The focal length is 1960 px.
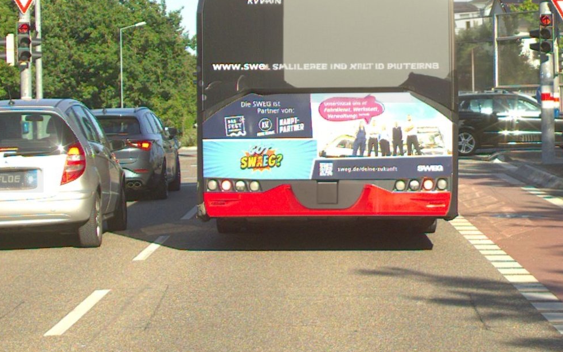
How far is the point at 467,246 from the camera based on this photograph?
2036 cm

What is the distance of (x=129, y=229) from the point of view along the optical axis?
23316 millimetres

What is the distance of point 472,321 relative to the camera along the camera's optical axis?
1379 centimetres

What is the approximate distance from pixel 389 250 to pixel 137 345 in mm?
7752

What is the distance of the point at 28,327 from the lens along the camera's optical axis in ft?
45.3

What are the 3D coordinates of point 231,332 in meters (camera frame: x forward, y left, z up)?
(13.19, 0.33, -1.04)

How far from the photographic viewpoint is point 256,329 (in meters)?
13.3

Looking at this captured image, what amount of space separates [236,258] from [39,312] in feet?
14.1

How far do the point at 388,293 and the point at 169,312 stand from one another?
2.08 m

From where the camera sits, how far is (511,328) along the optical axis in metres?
13.3

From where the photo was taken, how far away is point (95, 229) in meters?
20.7

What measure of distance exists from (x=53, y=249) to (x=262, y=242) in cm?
222

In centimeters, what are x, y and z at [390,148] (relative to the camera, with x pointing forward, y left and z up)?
(1890, -105, 26)

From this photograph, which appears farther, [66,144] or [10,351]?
[66,144]

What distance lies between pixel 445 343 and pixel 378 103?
6.54 metres

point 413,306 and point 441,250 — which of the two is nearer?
point 413,306

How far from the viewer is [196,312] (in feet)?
47.4

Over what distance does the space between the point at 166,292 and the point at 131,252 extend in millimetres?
3940

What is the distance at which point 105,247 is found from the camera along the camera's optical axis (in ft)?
68.1

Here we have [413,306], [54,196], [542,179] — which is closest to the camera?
[413,306]

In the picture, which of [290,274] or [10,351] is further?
[290,274]

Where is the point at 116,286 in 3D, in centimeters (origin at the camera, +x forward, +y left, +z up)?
(1656, 138, -92)

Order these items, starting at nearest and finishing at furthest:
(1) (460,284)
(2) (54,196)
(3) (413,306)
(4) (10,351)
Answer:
(4) (10,351)
(3) (413,306)
(1) (460,284)
(2) (54,196)
